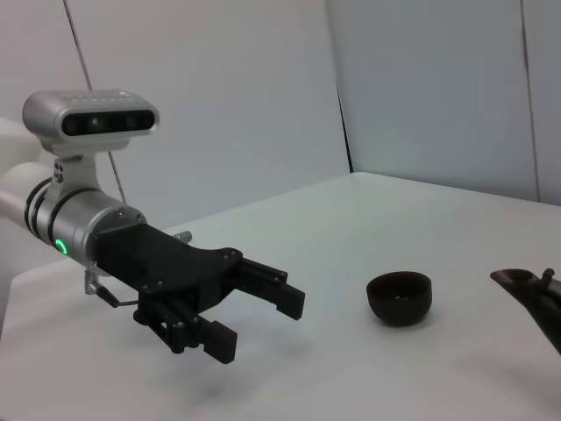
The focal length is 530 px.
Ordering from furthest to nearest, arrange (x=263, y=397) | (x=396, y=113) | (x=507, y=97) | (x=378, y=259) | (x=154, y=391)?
(x=396, y=113), (x=507, y=97), (x=378, y=259), (x=154, y=391), (x=263, y=397)

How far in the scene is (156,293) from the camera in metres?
0.346

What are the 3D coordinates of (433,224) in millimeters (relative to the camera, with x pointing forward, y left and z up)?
(632, -175, -15)

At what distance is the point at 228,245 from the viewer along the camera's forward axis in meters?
0.708

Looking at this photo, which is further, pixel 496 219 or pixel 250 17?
pixel 250 17

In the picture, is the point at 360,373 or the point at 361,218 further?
the point at 361,218

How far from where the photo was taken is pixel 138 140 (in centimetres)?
81.4

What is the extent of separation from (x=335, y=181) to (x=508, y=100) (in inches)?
14.09

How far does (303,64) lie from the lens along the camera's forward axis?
2.932ft

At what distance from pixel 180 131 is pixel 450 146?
0.407 metres

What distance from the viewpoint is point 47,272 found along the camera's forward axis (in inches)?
29.96

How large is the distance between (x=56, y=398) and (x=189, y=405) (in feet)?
0.399

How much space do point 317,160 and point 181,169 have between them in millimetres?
242

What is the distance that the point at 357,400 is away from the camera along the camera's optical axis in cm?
34.9

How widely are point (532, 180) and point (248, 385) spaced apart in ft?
1.465

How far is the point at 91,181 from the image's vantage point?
436 millimetres

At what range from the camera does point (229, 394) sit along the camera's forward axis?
1.259 ft

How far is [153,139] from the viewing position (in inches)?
32.39

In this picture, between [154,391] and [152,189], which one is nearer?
[154,391]

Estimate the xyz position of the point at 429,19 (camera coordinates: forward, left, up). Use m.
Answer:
(0.703, -0.187, 0.252)

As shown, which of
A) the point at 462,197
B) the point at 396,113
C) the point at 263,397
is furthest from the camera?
the point at 396,113

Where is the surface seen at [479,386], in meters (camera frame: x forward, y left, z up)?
(0.338, -0.122, -0.110)

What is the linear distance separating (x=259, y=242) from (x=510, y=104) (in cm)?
35.1
